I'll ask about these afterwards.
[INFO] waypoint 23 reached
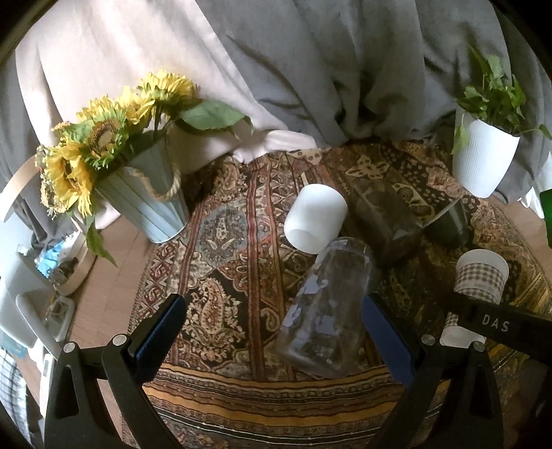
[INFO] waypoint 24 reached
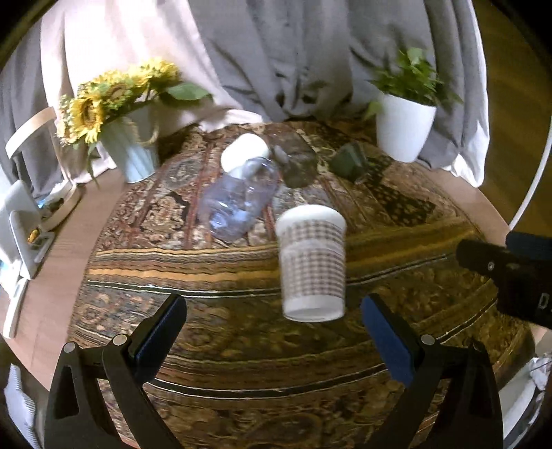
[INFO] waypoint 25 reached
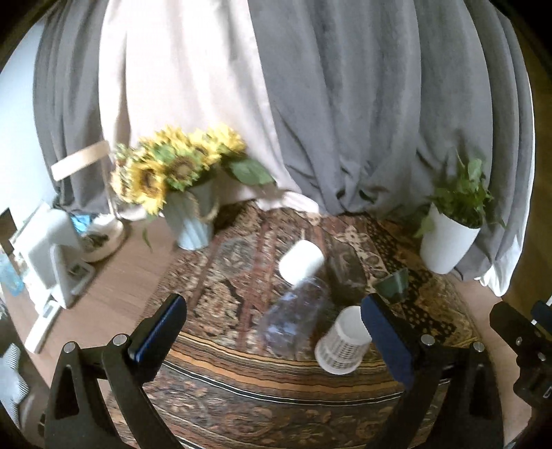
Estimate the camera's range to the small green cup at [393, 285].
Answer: ~32.8 cm
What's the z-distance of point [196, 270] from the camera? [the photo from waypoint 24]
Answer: ~24.0 cm
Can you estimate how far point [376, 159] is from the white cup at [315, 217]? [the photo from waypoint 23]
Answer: ~26.1 cm
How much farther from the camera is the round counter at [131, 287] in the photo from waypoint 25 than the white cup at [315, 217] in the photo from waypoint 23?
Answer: 14.1 cm
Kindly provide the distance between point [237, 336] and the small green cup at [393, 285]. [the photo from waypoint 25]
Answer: ~28.0 cm
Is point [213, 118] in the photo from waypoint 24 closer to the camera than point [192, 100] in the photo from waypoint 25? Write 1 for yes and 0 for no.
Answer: 0
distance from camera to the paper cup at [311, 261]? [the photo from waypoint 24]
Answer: ~17.5 cm
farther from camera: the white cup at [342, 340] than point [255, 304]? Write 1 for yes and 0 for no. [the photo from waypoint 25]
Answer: 0
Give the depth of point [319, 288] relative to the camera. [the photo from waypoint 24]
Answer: ~16.3 cm
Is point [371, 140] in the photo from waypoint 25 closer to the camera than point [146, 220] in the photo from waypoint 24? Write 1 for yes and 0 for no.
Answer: 0
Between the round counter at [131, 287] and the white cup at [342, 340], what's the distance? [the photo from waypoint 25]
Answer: ~41.9 cm
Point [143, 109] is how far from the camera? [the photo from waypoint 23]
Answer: ~18.6 cm
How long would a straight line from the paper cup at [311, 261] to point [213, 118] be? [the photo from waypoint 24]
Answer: ~50.3 cm
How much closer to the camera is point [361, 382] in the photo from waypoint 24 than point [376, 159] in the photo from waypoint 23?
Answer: 24.0 cm
